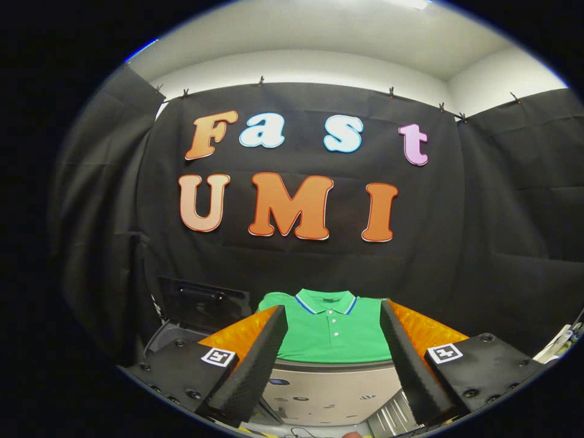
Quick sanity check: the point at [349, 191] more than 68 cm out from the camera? Yes.
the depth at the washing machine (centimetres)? I'd need a view that shows the washing machine, and this one doesn't.
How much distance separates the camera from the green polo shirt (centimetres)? 32.2 cm.
